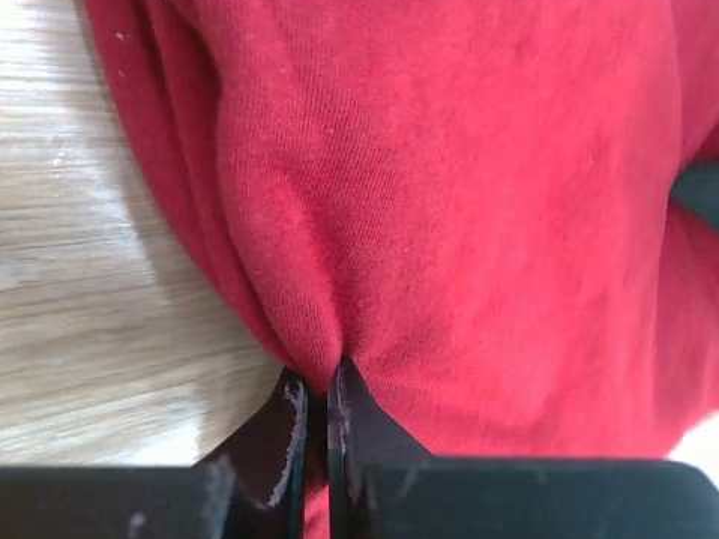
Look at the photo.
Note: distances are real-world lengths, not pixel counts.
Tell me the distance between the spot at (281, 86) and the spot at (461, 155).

52 millimetres

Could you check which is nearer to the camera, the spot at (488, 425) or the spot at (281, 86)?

the spot at (281, 86)

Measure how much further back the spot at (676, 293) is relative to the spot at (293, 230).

99 millimetres

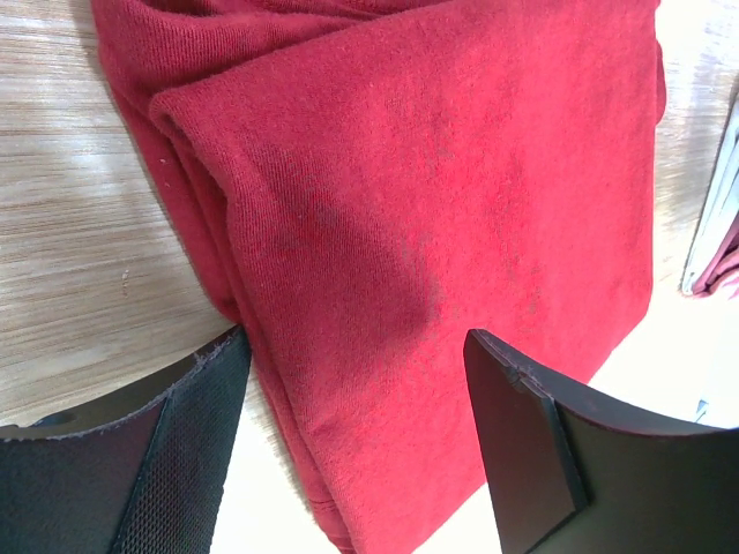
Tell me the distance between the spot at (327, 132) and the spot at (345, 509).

131 millimetres

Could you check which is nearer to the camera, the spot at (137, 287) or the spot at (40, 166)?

the spot at (40, 166)

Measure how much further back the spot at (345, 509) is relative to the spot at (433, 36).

29 millimetres

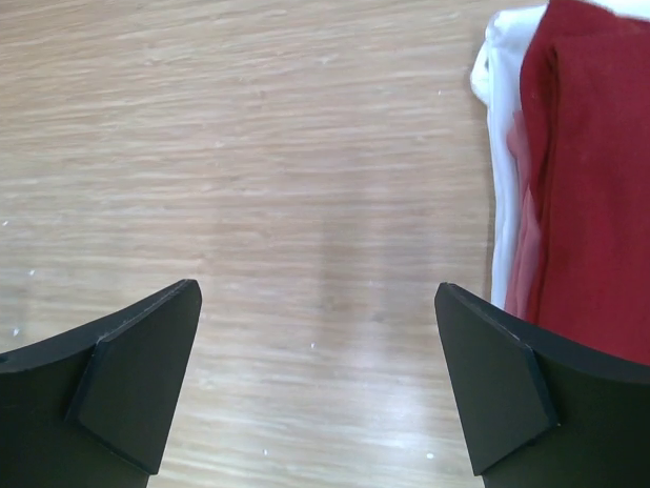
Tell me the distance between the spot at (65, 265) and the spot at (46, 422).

336 millimetres

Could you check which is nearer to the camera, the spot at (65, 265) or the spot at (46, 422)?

the spot at (46, 422)

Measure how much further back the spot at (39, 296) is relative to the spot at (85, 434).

277 millimetres

